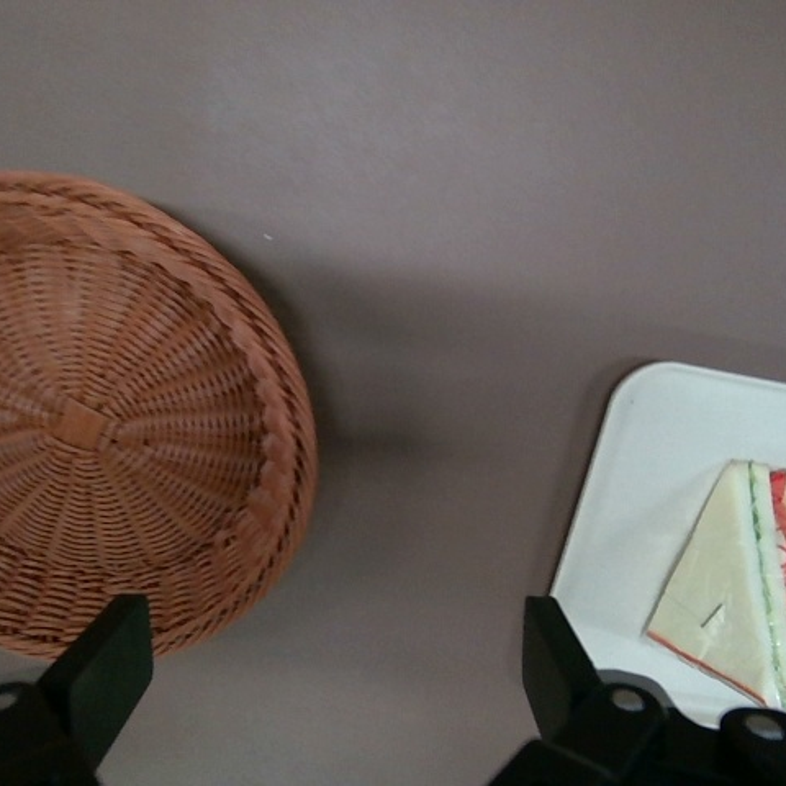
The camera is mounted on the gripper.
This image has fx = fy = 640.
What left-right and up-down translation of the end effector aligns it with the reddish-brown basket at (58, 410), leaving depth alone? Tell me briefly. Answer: The offset is 0.192 m to the left and 0.008 m up.
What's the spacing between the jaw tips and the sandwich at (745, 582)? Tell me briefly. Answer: approx 0.316 m
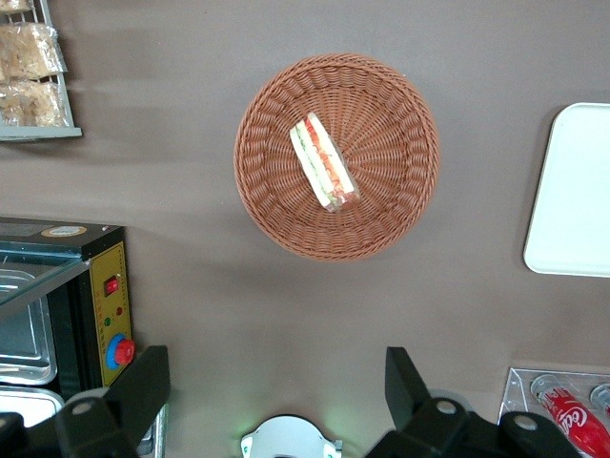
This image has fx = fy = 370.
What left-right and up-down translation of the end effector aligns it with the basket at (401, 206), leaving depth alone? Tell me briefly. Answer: The offset is 0.158 m to the right and 0.027 m up.
